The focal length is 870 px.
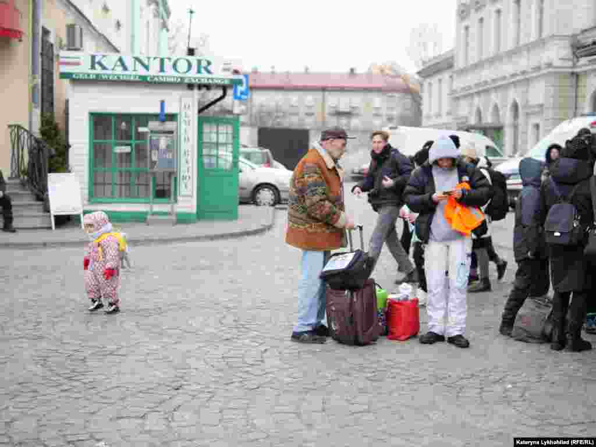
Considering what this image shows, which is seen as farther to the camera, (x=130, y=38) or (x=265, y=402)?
(x=130, y=38)

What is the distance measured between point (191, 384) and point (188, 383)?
30 mm

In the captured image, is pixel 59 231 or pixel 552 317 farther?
pixel 59 231

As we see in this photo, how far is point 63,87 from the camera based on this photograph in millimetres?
21984

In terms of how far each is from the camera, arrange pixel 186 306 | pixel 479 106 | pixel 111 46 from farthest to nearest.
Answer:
pixel 479 106, pixel 111 46, pixel 186 306

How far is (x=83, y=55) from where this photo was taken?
17.9 m

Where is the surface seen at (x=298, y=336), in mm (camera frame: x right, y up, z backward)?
(8, -980, -7605)

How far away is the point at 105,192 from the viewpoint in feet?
60.8

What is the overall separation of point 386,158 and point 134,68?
30.3 feet

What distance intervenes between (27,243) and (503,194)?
27.0 ft

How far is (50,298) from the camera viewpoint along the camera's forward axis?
969 centimetres

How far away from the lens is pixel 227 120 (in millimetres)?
19281

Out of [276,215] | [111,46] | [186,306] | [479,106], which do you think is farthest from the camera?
[479,106]

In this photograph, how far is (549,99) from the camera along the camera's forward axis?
3803cm

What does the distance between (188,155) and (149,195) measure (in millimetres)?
1249

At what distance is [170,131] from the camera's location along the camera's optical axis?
18.3 meters

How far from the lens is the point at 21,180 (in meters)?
18.0

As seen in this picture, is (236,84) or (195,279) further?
(236,84)

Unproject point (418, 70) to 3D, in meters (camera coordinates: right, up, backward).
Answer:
(9.12, 11.53, -66.00)

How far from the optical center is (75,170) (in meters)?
18.2

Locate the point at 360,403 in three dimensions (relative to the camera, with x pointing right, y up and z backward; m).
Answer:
(0.41, -1.18, -5.73)

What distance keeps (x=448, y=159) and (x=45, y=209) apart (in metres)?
11.8

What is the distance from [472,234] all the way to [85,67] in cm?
1046
